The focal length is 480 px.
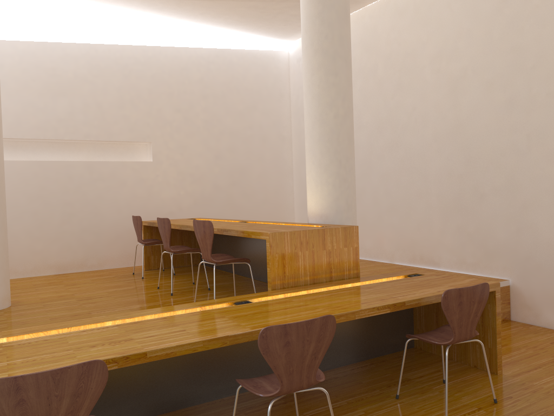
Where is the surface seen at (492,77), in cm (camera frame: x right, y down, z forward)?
(203, -122, 451)

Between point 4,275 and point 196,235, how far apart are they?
1.71 metres

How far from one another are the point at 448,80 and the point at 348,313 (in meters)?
3.37

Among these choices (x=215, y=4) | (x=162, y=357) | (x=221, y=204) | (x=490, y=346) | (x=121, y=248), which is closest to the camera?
(x=162, y=357)

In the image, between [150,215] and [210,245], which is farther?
[150,215]

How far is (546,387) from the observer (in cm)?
293

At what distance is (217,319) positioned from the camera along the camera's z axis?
2.45m

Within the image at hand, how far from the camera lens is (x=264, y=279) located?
477cm

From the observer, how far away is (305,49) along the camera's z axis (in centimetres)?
408

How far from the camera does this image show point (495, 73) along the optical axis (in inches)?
176

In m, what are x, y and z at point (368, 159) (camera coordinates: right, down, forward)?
(1.15, -0.61, 6.05)

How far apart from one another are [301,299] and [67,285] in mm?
3214

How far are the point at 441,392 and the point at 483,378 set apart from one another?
0.39 meters

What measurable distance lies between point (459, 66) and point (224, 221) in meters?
2.91

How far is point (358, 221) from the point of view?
6.27 m

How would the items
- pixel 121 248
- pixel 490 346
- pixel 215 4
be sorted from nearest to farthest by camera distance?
pixel 490 346 < pixel 215 4 < pixel 121 248

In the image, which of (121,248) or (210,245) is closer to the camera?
(210,245)

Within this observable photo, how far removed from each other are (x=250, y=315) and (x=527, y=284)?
9.81 ft

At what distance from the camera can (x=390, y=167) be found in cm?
572

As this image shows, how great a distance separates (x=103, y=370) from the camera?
1.62 m

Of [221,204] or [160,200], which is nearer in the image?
[160,200]

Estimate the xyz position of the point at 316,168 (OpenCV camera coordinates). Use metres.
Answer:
(0.33, -0.33, 4.04)

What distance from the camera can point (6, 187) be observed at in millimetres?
5581
